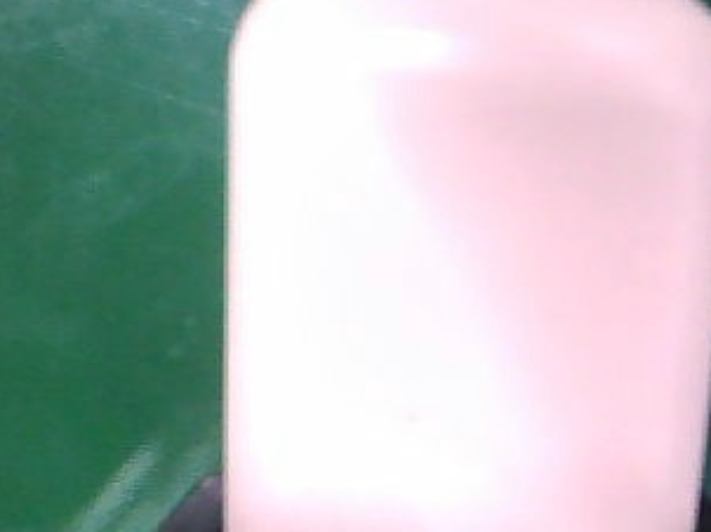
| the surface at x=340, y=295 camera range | 100 millimetres |
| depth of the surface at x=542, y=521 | 100 millimetres |
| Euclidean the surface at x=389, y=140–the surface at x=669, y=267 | 27 millimetres |
